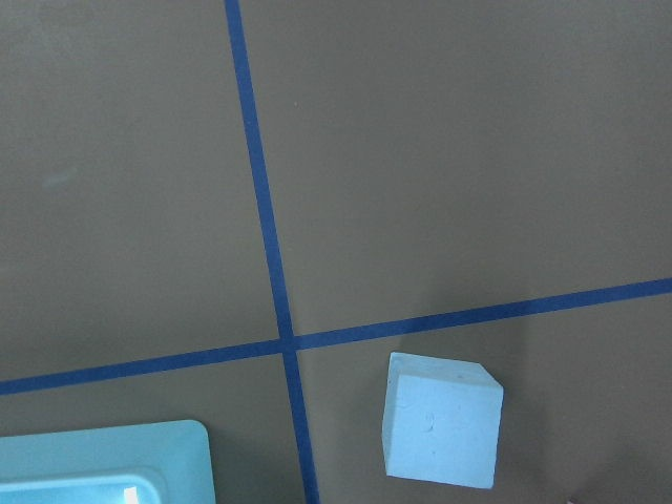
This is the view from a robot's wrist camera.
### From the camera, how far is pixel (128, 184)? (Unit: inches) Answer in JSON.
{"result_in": 13.6}

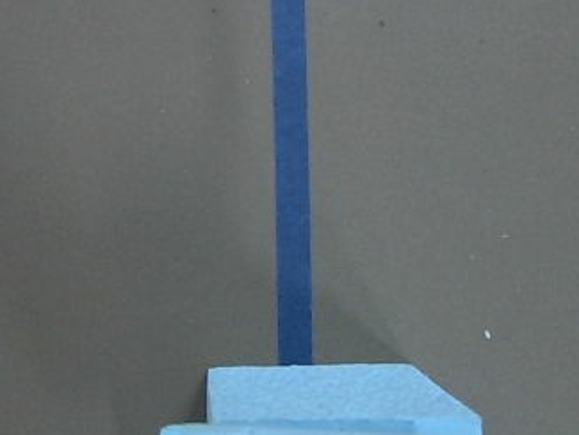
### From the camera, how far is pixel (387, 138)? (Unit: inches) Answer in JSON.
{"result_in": 9.6}

